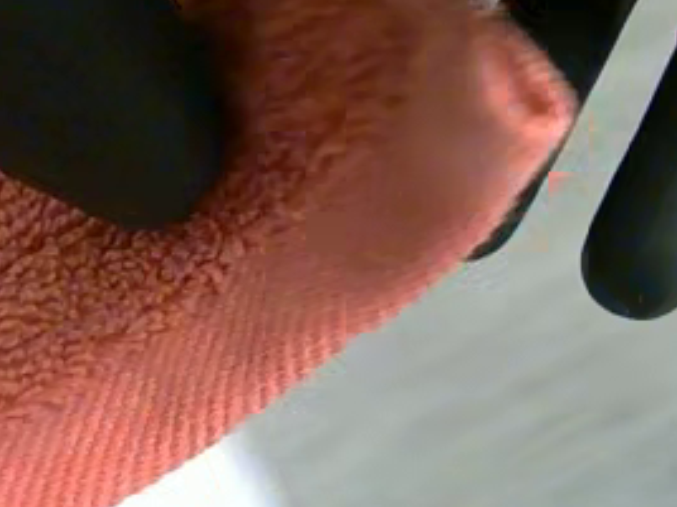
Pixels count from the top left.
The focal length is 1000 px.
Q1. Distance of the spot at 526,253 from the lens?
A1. Depth: 22.7 inches.

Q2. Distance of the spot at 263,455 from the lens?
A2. Depth: 25.4 inches.

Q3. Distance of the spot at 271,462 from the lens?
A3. Depth: 25.4 inches.

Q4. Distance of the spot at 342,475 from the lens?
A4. Depth: 25.2 inches.

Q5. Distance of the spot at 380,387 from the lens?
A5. Depth: 24.3 inches.

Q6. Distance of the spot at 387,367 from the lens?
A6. Depth: 24.1 inches.

